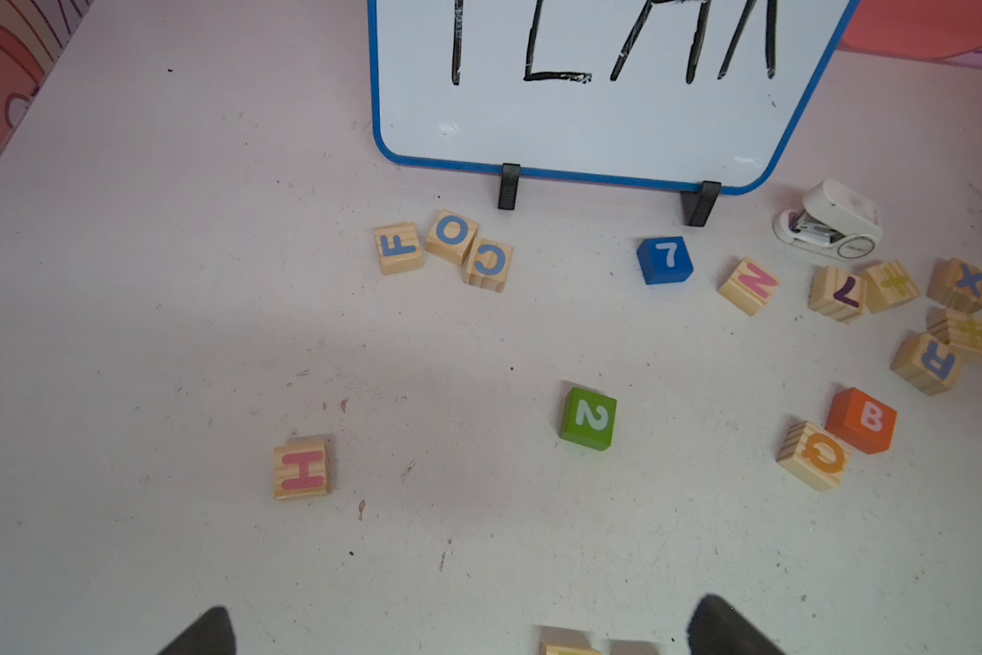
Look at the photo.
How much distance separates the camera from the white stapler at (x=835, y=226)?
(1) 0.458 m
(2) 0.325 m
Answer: (2) 0.325 m
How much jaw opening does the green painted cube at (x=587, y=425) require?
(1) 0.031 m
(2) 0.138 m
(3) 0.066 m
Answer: (1) 0.031 m
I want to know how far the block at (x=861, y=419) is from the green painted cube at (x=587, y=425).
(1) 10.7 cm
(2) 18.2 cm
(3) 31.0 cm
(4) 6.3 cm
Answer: (2) 18.2 cm
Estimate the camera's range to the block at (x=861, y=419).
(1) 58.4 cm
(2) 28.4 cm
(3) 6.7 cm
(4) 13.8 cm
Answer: (2) 28.4 cm
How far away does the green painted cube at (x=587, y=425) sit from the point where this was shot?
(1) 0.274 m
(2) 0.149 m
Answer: (1) 0.274 m
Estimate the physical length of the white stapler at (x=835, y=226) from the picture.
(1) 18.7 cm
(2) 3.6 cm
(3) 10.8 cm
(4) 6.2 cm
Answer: (4) 6.2 cm
